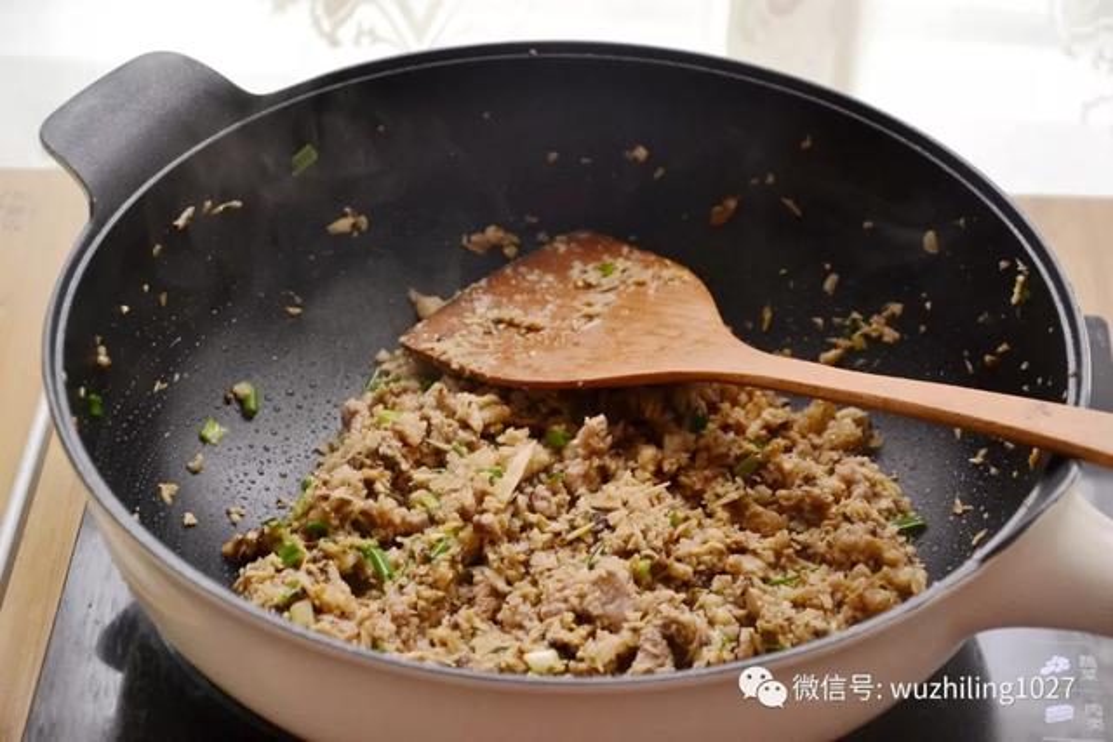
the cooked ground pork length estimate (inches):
8
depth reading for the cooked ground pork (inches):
24
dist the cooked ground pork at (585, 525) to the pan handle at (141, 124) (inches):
7
